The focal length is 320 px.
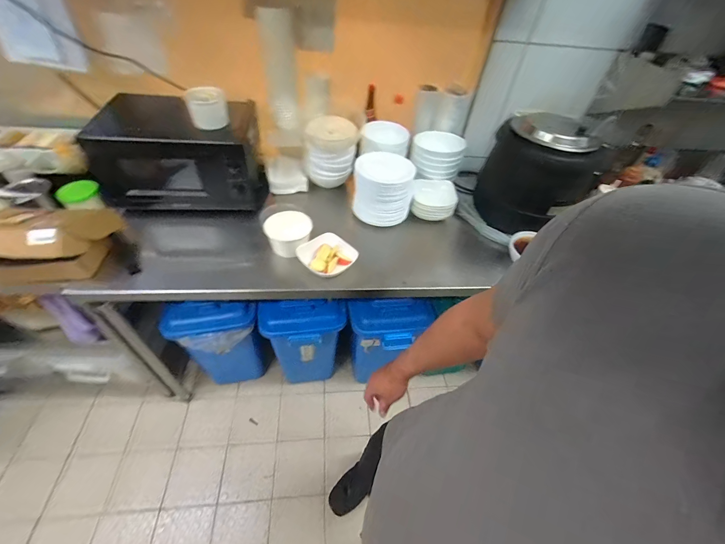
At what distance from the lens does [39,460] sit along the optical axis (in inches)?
57.96

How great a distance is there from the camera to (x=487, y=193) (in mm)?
1183

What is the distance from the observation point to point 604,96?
1406 mm

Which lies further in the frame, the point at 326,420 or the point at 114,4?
the point at 326,420

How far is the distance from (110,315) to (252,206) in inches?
23.73

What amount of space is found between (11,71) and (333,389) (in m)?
1.960

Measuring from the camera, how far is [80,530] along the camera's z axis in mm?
1297

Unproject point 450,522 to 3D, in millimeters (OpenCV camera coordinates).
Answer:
(113, 323, 410)

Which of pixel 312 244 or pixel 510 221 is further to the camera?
pixel 510 221

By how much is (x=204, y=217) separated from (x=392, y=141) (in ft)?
2.427

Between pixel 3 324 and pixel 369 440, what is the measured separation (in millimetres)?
1580

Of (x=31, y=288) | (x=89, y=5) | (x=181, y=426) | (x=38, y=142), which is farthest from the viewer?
(x=181, y=426)

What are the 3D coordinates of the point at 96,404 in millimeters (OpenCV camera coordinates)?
(-1366, 680, 1637)

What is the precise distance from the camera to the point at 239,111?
1.014 meters

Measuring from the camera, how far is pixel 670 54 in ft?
4.545

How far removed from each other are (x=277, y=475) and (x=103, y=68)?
1.768 m

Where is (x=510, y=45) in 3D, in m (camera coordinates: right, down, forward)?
(0.606, -0.923, 1.301)

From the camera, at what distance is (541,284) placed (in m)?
0.257

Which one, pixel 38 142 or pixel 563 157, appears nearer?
pixel 563 157

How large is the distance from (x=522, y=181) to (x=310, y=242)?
75.3 cm

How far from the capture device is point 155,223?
1.104 metres

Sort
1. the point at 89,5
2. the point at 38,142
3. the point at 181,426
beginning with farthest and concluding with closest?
the point at 181,426 → the point at 38,142 → the point at 89,5

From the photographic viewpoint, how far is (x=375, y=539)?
392mm
